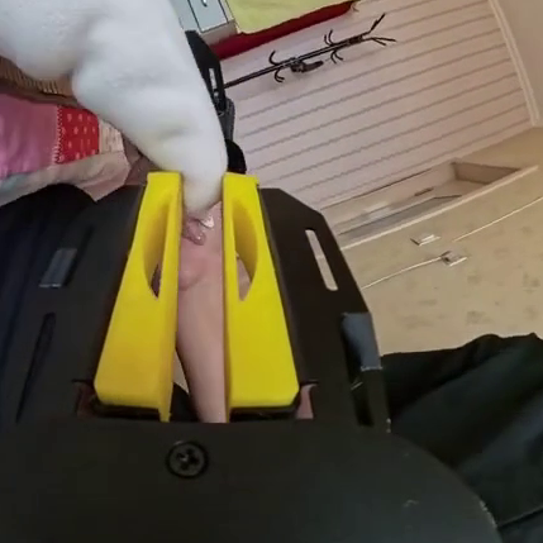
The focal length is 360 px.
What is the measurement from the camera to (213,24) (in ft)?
6.902

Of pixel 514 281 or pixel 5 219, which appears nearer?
pixel 5 219

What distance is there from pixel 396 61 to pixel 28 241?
3.344 metres

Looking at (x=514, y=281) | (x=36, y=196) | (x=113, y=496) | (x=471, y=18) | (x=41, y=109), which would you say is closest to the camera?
(x=113, y=496)

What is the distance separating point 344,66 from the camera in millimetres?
2772

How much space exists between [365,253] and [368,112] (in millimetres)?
1589

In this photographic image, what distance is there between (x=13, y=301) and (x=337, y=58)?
2982 millimetres

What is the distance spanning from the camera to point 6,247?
1.481 feet

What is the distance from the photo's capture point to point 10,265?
44.7 cm

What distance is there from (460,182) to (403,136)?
0.715 meters

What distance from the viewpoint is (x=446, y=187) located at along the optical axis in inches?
127.21

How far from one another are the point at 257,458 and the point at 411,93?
140.24 inches

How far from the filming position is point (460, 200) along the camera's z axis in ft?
7.562

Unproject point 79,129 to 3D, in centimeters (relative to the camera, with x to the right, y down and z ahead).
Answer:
(-30.2, -21.4, 47.5)

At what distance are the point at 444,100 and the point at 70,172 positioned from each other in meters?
3.509

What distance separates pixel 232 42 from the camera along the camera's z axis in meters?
2.414

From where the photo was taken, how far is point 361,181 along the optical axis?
127.03 inches

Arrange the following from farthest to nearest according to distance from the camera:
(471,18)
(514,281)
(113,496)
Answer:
(471,18), (514,281), (113,496)

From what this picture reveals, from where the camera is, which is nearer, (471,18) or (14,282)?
(14,282)

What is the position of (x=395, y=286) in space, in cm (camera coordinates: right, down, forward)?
(56.6, 8.5, 162.9)

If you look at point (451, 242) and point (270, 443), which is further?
point (451, 242)

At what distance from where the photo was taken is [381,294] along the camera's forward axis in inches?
63.55

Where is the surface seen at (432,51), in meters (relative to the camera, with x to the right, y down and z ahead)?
(1.624, -1.935, 2.804)
